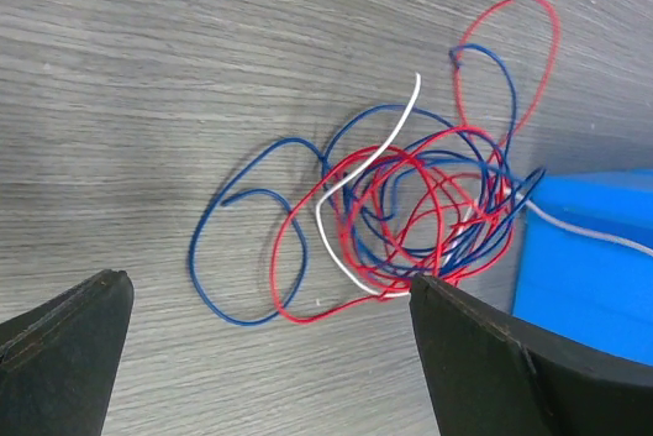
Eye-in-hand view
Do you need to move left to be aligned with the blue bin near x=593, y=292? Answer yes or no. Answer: No
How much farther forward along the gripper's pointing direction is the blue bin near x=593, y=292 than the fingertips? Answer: Around 80 millimetres forward.
